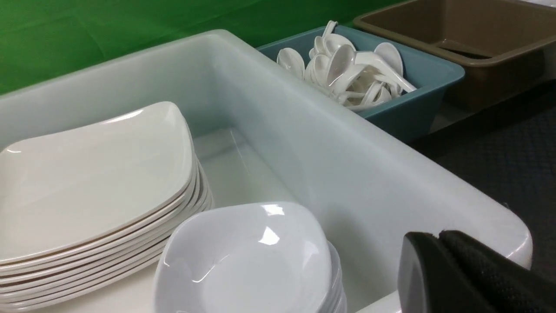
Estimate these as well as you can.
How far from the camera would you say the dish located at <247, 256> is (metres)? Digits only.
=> 0.307
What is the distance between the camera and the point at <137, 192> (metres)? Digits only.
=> 0.415
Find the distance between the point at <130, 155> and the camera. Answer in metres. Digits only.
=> 0.481
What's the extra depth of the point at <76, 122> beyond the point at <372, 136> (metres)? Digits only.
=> 0.251
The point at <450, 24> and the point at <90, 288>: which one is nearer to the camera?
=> point at <90, 288>
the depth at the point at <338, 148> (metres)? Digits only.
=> 0.322
